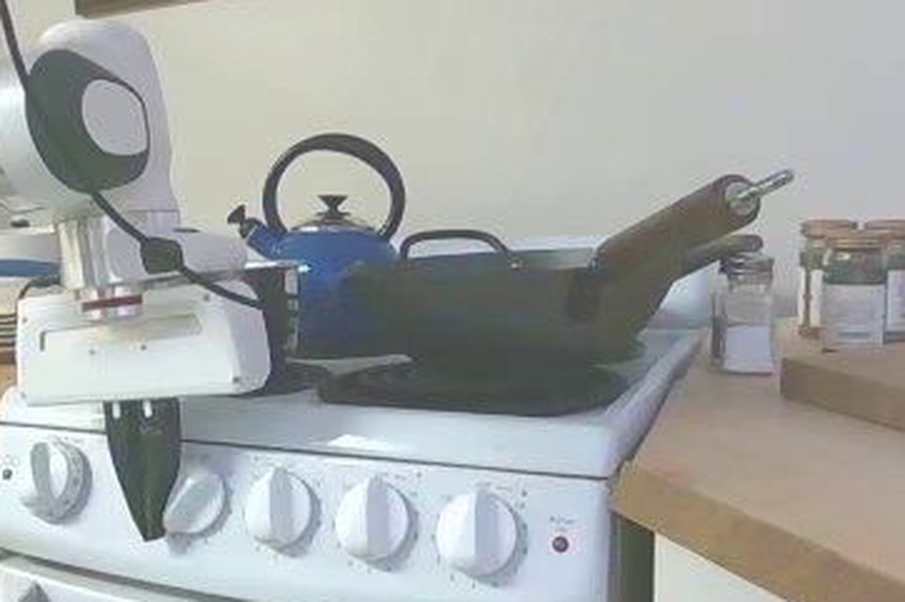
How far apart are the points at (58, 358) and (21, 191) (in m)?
0.16
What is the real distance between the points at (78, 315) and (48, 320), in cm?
2.8
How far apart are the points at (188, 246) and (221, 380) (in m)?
0.09
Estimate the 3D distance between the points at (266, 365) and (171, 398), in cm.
7.6
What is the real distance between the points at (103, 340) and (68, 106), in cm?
18.1
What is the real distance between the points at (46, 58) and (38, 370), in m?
0.24
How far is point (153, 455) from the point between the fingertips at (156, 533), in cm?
5.9
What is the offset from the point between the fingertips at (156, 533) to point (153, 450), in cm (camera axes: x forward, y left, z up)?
-1.8, -0.1, 6.0
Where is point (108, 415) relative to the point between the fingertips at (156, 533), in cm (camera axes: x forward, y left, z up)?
-0.1, 3.3, 8.2
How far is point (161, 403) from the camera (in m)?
0.67
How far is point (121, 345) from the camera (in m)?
0.67
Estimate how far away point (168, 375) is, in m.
0.65
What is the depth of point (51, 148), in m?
0.55
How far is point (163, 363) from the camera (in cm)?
65.1
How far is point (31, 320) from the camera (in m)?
0.71
